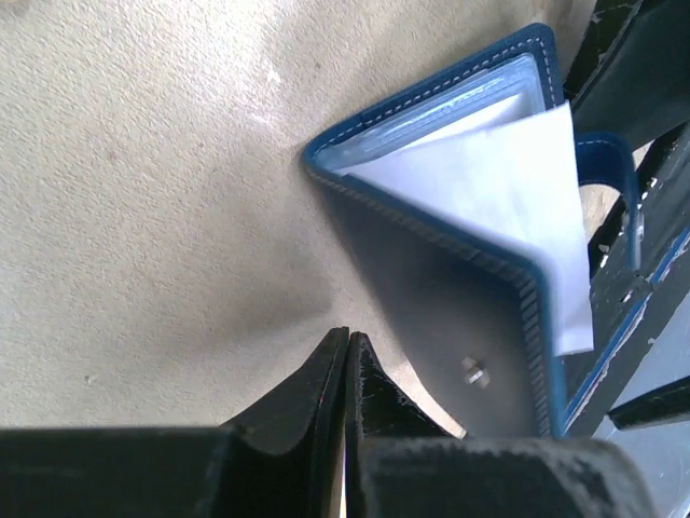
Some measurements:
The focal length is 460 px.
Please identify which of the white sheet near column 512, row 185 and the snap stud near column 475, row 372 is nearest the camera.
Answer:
white sheet
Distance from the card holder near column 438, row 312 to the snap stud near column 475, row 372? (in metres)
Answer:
0.024
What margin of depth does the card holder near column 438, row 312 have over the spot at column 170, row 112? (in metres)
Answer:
0.028
